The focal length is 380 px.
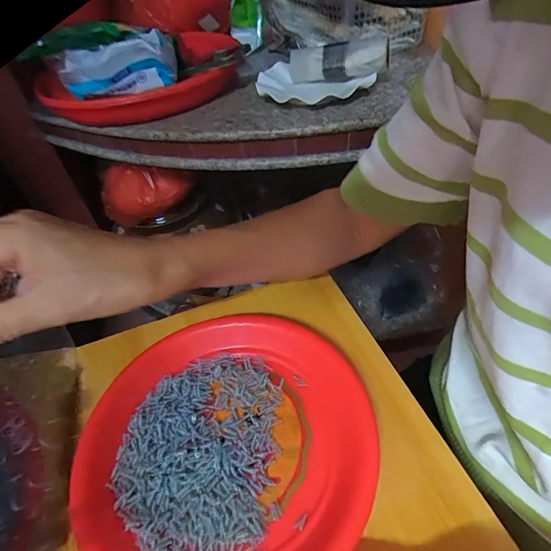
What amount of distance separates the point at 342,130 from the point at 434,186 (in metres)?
0.267

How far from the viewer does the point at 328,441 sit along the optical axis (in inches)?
12.09

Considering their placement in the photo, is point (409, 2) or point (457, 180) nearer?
point (409, 2)

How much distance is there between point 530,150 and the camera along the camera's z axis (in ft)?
0.685

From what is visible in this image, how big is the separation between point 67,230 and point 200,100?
0.500m

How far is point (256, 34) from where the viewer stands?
0.759m

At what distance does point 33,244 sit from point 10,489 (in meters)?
0.210

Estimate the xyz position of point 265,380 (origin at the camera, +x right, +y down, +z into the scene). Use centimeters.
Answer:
(-1.0, 9.7, 34.8)

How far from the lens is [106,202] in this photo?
835 millimetres

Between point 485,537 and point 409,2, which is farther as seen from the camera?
point 485,537

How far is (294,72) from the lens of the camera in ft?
2.015

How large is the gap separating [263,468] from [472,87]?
0.303 metres

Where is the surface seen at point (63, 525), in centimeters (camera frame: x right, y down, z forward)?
(-16.0, 18.9, 28.5)

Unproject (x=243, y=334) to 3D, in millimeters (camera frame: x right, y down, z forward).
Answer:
(-32, 59, 377)

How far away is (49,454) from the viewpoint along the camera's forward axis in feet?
0.997

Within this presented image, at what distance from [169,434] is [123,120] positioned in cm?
48.6

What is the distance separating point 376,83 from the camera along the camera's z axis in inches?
22.10

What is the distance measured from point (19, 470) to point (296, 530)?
216mm

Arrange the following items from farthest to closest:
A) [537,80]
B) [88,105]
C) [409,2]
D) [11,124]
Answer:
1. [11,124]
2. [88,105]
3. [409,2]
4. [537,80]

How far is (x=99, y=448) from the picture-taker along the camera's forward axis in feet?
1.025

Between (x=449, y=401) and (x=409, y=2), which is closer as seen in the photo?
(x=409, y=2)

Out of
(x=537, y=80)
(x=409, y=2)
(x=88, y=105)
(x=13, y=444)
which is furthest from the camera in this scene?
(x=88, y=105)

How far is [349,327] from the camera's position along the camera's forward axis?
1.331 feet
